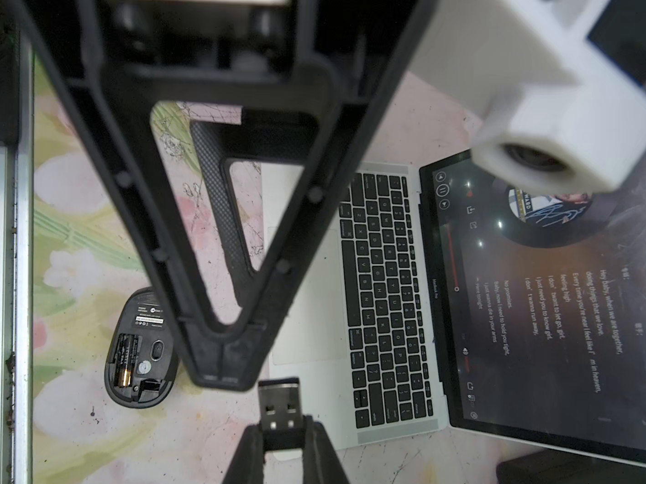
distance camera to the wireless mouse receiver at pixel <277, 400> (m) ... 0.089
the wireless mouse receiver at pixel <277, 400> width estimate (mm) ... 12
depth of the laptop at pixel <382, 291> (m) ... 0.363
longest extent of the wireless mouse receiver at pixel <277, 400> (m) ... 0.020
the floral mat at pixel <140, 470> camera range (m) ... 0.275
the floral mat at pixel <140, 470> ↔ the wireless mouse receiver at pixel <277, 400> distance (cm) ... 26.2
